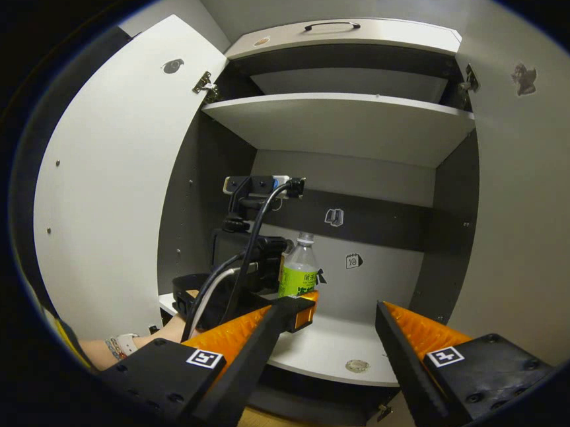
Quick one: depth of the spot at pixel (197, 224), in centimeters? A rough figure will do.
43 cm
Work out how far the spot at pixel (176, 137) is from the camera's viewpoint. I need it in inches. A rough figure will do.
13 in
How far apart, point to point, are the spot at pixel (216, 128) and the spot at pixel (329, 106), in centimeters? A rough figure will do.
26 cm
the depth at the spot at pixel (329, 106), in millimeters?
283 mm
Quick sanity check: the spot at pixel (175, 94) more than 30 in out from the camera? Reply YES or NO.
NO
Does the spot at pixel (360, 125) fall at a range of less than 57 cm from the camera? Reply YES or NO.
YES
